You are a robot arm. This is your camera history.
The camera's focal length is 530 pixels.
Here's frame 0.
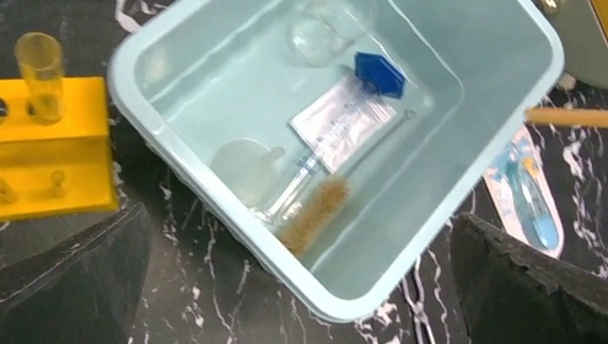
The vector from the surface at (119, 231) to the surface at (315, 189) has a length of 13.4 inches.
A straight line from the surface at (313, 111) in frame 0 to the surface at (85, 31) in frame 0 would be 8.0 inches long.
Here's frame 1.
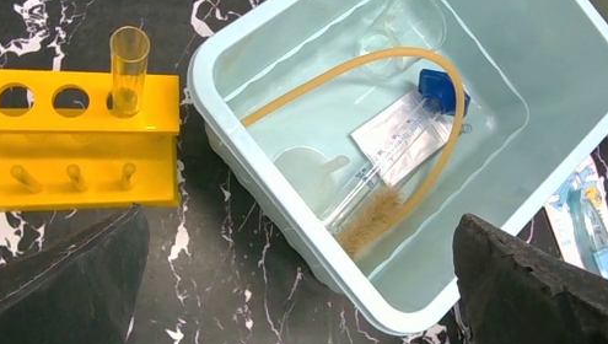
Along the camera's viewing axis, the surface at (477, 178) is 18.1 inches out.
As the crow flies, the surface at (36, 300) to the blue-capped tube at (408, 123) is 16.9 inches.
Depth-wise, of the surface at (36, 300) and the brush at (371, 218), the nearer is the surface at (36, 300).
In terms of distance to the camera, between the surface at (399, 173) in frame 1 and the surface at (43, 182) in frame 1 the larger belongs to the surface at (399, 173) in frame 1.
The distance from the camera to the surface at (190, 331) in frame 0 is 16.4 inches.
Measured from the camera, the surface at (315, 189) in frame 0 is 18.2 inches away.
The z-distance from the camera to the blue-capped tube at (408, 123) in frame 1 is 19.2 inches.
